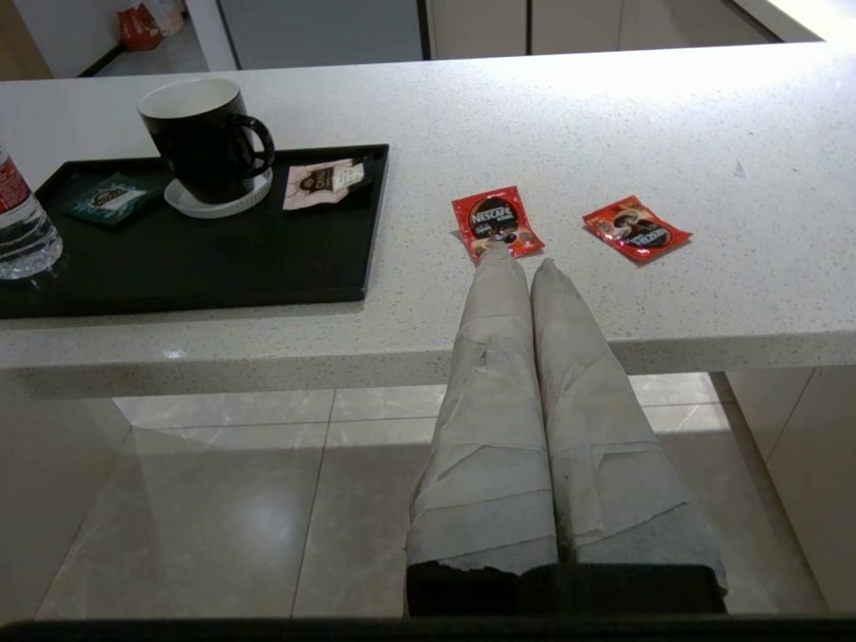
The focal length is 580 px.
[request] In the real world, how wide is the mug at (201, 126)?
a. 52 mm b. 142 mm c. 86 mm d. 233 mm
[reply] c. 86 mm
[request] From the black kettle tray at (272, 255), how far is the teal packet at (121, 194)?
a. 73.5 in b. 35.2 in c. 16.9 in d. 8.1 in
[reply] d. 8.1 in
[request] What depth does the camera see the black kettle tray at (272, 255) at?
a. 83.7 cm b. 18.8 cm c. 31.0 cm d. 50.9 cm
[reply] d. 50.9 cm
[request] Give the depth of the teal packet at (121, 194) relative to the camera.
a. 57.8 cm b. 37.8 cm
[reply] a. 57.8 cm
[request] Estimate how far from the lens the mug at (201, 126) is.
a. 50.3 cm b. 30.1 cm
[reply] a. 50.3 cm
